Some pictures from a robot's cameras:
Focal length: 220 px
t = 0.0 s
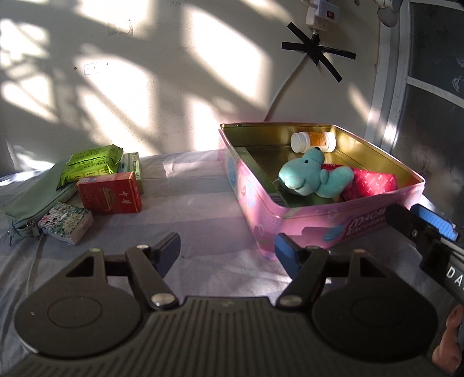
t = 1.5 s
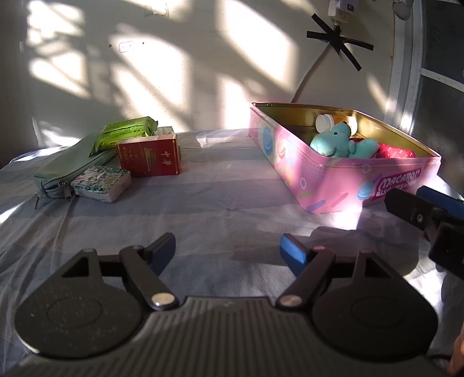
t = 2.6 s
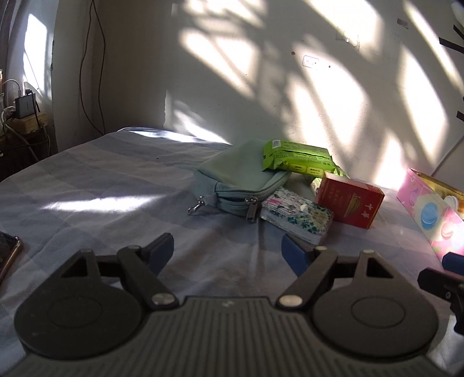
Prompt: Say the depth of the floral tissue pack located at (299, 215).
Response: 22.2 cm

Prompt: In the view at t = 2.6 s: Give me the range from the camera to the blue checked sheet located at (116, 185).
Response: 26.9 cm

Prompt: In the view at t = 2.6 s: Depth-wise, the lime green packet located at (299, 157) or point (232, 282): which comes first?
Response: Point (232, 282)

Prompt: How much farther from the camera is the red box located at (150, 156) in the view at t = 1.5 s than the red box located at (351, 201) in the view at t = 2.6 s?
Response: 4.7 cm

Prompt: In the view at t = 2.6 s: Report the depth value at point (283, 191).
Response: 26.0 cm

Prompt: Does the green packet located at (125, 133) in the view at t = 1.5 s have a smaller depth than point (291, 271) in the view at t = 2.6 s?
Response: Nope

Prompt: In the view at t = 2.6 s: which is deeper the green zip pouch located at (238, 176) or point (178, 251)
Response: The green zip pouch located at (238, 176)

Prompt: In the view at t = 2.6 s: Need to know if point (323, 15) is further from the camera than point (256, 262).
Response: Yep

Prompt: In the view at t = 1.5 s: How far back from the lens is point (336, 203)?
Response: 23.2 cm

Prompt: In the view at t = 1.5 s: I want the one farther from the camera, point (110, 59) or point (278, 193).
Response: Point (110, 59)

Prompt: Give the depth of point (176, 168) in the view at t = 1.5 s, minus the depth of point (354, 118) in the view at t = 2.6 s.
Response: -7.9 cm

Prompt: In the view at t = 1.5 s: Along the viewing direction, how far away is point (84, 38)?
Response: 32.5 cm

